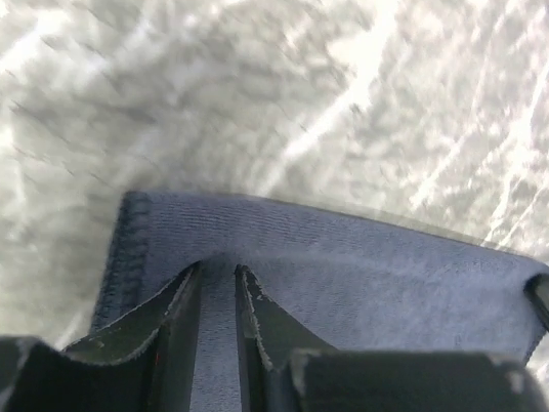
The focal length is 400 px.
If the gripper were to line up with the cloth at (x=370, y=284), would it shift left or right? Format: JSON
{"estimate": "right"}
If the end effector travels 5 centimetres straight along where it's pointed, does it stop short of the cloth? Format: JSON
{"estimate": false}
